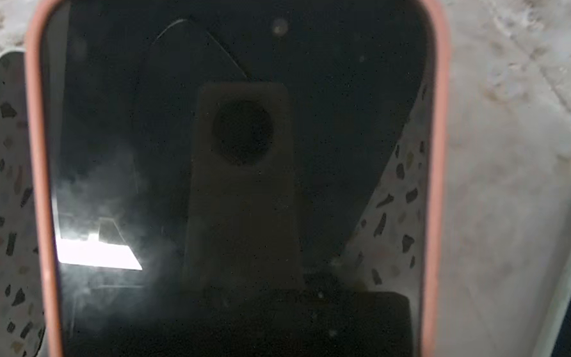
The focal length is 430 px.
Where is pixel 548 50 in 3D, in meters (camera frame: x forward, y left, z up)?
(0.205, -0.113, 0.051)

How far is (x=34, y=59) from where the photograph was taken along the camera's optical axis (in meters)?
0.073

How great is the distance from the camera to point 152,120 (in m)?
0.077

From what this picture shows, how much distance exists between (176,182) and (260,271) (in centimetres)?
2.2

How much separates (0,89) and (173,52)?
19.5 centimetres

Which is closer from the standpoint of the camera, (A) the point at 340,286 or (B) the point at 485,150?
(A) the point at 340,286

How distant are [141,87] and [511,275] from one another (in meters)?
0.169

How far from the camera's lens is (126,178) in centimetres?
7.7

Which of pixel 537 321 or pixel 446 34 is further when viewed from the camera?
pixel 537 321

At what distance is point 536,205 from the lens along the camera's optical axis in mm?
191

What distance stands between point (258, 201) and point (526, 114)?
0.536 feet

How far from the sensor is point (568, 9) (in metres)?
0.208

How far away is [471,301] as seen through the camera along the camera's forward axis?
18.4 centimetres

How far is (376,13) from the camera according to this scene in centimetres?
8.0

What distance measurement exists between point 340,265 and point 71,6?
2.57 inches

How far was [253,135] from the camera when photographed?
0.261 ft

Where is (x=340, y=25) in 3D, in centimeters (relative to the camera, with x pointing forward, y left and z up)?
(7.9, -0.9, 2.5)

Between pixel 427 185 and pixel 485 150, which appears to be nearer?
pixel 427 185

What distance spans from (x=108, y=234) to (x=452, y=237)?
0.505ft

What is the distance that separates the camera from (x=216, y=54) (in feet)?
0.254

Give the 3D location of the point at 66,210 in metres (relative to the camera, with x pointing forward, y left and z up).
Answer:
(0.076, 0.041, -0.006)
